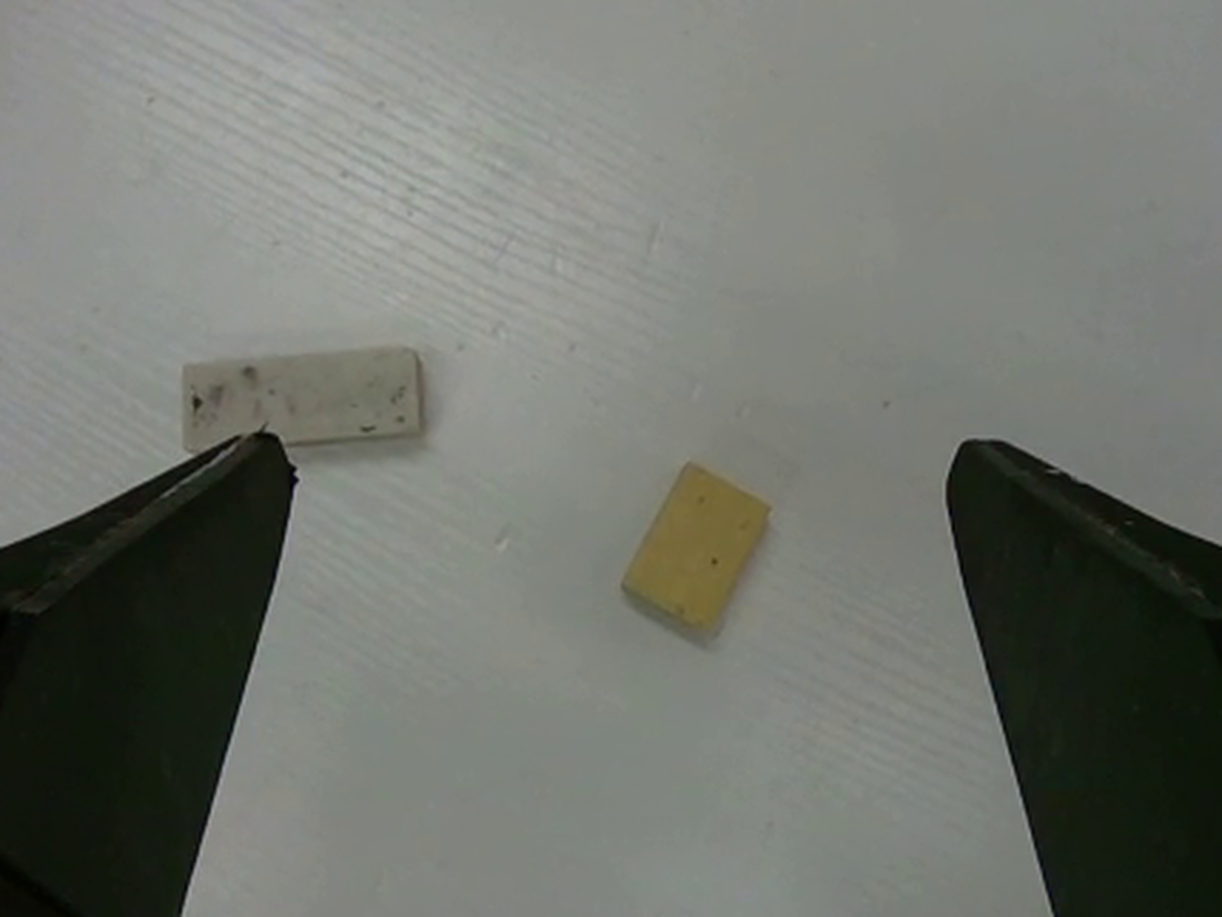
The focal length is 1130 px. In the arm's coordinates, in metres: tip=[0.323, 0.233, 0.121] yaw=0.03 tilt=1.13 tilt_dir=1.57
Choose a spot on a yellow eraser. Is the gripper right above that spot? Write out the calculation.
Yellow eraser: pixel (707, 531)
Going straight down, the gripper lands at: (588, 531)
Offset right in the picture ≈ 0.027 m
Offset up in the picture ≈ -0.001 m
Picture right, in the arm's axes = (cos(yaw), sin(yaw)) = (cos(0.03), sin(0.03)) = (1.000, 0.030)
Picture up, in the arm's axes = (-sin(yaw), cos(yaw)) = (-0.030, 1.000)
Move = offset right × picture right + offset up × picture up = 0.027 × (1.000, 0.030) + (-0.001) × (-0.030, 1.000) = (0.027, 0.000) m
New position = tip + move = (0.323, 0.233) + (0.027, 0.000) = (0.350, 0.233) m
Length of the move = √(0.027² + 0.000²) = 0.027 m
Lined up (within 0.02 m)? 0.027 ≥ 0.02, so no
